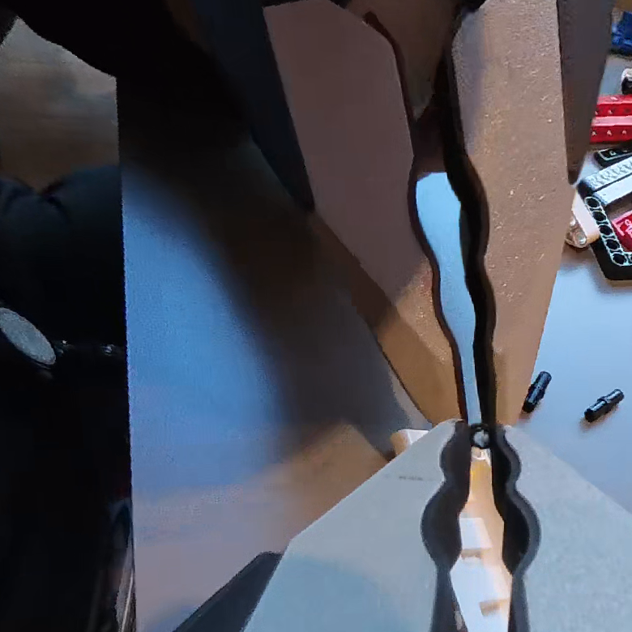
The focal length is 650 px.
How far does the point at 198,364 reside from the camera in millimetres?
221

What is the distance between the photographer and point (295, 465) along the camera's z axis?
0.196m

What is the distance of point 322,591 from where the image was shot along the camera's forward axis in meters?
0.085

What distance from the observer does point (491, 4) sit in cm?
15.9

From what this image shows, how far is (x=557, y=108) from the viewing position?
0.155 meters

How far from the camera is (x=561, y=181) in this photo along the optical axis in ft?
0.501

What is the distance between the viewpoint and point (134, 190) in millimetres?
274

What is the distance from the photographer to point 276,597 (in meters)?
0.085
